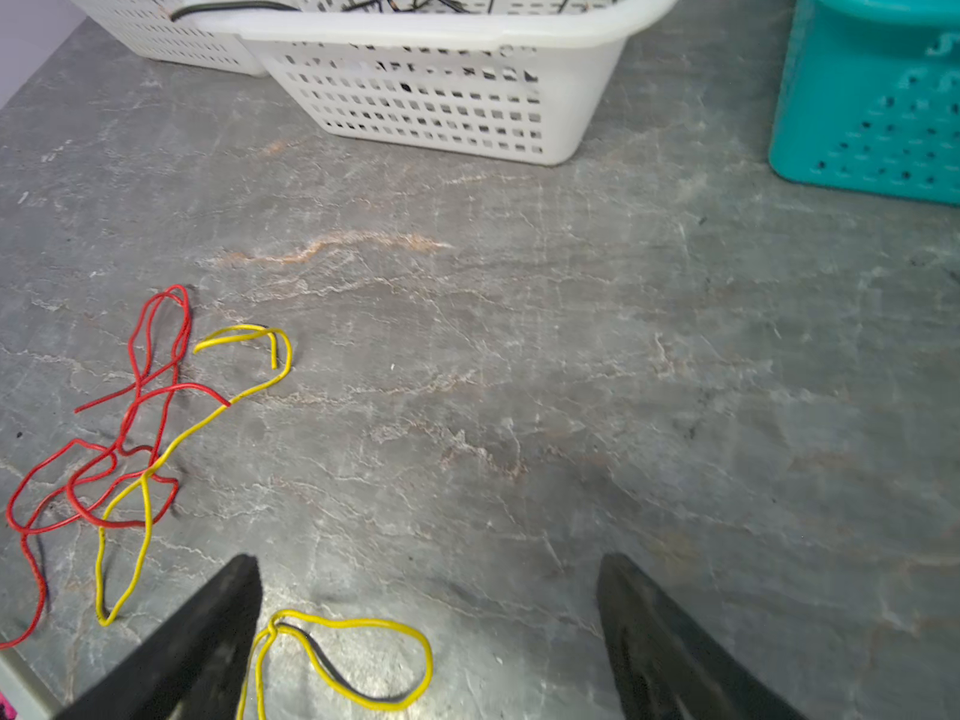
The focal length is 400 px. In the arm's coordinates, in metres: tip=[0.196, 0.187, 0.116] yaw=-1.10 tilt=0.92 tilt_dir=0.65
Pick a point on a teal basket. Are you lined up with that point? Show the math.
Teal basket: at (887, 103)
Spot straight below the gripper: (477, 561)
Gap right in the picture ≈ 0.182 m
Gap up in the picture ≈ 0.154 m
Picture right, in the arm's axes = (cos(yaw), sin(yaw)) = (cos(-1.10), sin(-1.10)) = (0.454, -0.891)
Picture up, in the arm's axes = (-sin(yaw), cos(yaw)) = (0.891, 0.454)
Move = gap right * picture right + gap up * picture up = 0.182 * (0.454, -0.891) + 0.154 * (0.891, 0.454) = (0.220, -0.092) m
Goal = tip + move = (0.196, 0.187) + (0.220, -0.092) = (0.416, 0.095) m
Distance to move = sqrt(0.220^2 + (-0.092)^2) = 0.238 m
Lined up (within 0.02 m)? 0.238 >= 0.02, so no
